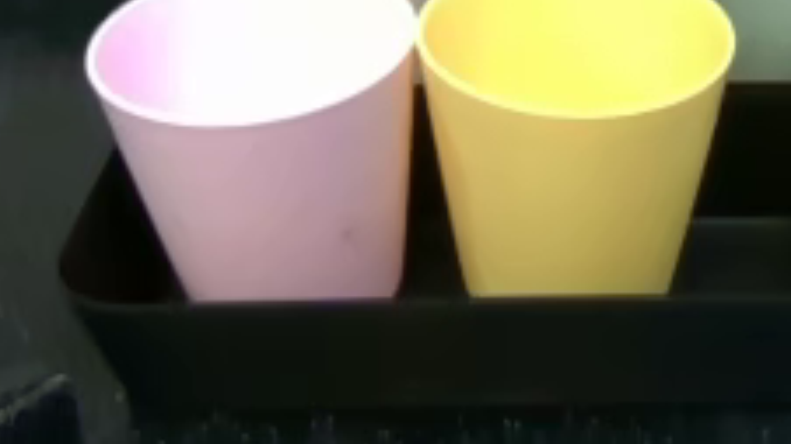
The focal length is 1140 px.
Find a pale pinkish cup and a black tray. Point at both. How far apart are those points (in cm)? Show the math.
Pale pinkish cup: at (250, 61), depth ≈ 29.4 cm
Black tray: at (754, 337), depth ≈ 26.7 cm
Gap in the image plane ≈ 14.2 cm
Depth gap = 29.4 - 26.7 = 2.7 cm
Total distance = sqrt(gap in the image plane^2 + depth gap^2) = sqrt(14.2^2 + 2.7^2) = 14.5 cm
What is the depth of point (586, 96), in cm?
30.2
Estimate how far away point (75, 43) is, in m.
0.436
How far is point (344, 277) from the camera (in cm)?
27.2
